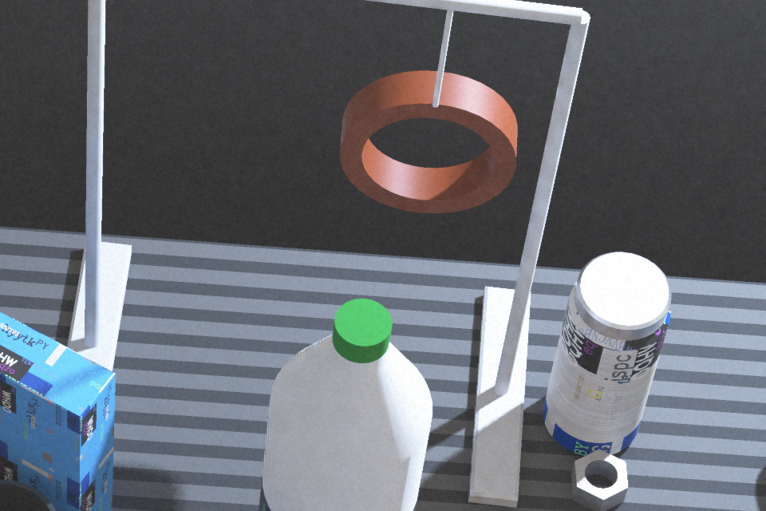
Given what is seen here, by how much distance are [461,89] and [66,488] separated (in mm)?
328

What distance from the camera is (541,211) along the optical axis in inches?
68.13

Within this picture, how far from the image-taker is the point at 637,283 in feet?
5.847

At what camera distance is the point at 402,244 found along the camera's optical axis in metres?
2.338

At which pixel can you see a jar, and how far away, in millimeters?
[607,354], 1782 millimeters

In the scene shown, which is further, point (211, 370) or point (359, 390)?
point (211, 370)

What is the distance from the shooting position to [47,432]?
1.696 meters

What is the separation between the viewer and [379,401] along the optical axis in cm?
156.6

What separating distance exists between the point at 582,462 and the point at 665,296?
0.451 feet

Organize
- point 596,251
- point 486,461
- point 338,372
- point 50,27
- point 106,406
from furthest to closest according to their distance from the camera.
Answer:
point 596,251 → point 50,27 → point 486,461 → point 106,406 → point 338,372

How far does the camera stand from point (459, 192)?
5.695 feet

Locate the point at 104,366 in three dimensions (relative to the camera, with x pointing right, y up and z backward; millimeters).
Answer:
(-175, -69, -1873)

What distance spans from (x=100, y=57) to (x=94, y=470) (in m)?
0.249

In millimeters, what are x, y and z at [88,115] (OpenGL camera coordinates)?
(-167, 80, -1694)

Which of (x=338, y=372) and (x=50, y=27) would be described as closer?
(x=338, y=372)

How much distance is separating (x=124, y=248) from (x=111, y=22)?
263 millimetres

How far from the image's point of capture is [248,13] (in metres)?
2.121

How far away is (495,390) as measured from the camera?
1.887 metres
